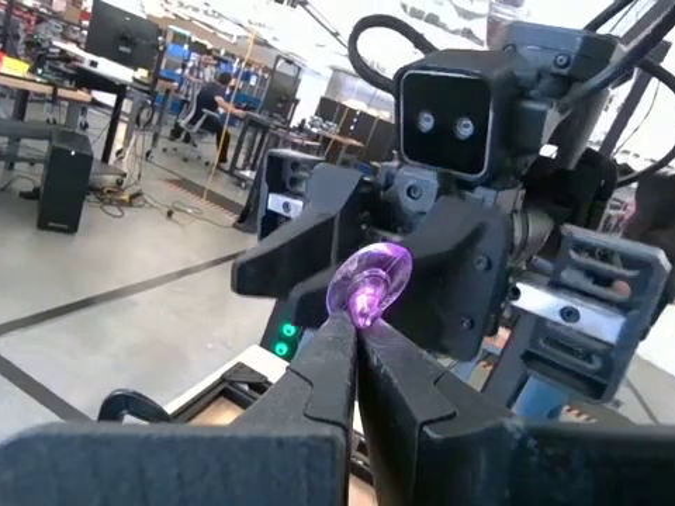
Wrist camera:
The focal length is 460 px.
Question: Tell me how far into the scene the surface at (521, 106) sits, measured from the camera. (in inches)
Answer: about 7.3 inches

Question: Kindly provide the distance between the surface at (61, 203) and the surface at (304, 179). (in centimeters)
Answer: about 327.8 centimeters

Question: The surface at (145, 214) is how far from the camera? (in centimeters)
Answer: about 391.1 centimeters

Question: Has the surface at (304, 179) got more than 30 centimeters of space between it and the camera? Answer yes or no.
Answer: no

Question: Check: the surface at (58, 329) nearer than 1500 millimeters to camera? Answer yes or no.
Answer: no

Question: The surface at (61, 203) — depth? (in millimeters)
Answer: about 2945 millimeters

